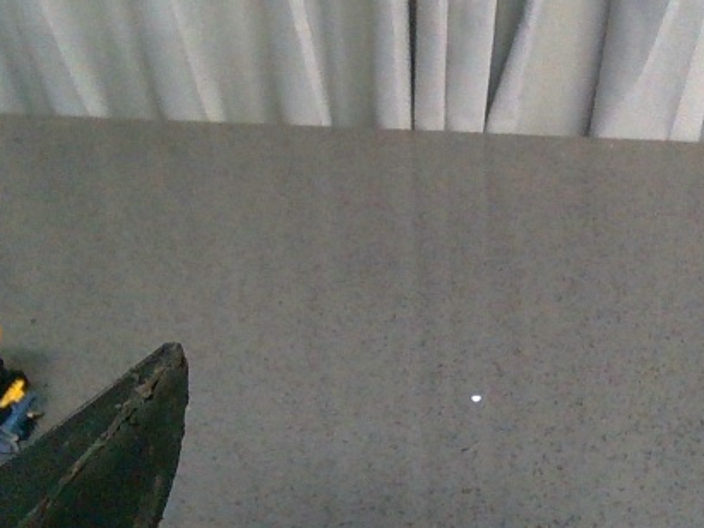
[INFO] pixel [161, 252] z distance from camera (millimetres): 547
[INFO] pixel [50, 491] depth from viewpoint (millimetres): 73
[INFO] closer to viewer pixel [271, 468] vs pixel [511, 256]: pixel [271, 468]
[INFO] Euclidean distance pixel [271, 468] to pixel [360, 180] (millimetres): 309
[INFO] 3D distance between pixel [161, 252] and pixel [634, 186] (millimetres): 397
[INFO] farther from camera (pixel [360, 180] vs pixel [391, 254]): pixel [360, 180]
[INFO] pixel [634, 186] z-depth (millimetres): 570
